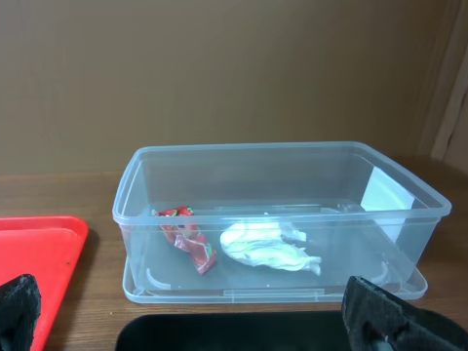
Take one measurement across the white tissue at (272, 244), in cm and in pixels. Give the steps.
True span ≈ 8.6 cm
Edge pixels: (220, 238), (304, 249)
Span in pixels = sqrt((304 - 220)^2 + (249 - 238)^2) = 85 px
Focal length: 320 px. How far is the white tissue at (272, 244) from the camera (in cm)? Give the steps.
Depth = focal length * true span / span in pixels = 320 * 8.6 / 85 = 32.4 cm
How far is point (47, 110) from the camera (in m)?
0.57
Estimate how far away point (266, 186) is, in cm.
46.8
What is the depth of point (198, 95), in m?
0.57
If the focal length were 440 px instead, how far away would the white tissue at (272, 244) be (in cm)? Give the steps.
Depth = focal length * true span / span in pixels = 440 * 8.6 / 85 = 44.5 cm
